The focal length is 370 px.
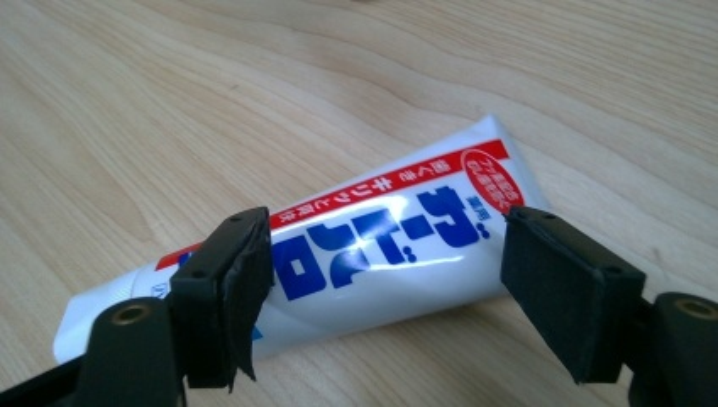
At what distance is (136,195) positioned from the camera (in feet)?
0.536

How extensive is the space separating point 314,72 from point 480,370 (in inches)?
5.29

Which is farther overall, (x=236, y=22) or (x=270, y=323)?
(x=236, y=22)

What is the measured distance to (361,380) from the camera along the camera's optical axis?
0.408ft

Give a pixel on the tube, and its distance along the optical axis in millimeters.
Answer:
(373, 243), 118 millimeters

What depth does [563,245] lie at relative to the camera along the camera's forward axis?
75 mm

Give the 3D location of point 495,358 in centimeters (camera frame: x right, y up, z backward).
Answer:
(4.5, -5.0, -11.8)

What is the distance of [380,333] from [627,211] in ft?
0.305

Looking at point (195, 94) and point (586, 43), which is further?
point (195, 94)

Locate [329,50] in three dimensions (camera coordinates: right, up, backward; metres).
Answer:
(-0.013, 0.069, -0.164)

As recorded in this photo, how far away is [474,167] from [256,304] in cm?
8.3

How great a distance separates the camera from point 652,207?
0.121 metres

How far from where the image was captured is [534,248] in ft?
0.269

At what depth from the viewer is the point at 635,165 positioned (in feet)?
0.412

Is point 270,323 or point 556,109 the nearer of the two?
point 270,323

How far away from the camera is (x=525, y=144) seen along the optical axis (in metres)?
0.135

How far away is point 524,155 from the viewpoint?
134mm

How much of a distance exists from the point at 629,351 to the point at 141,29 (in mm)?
238
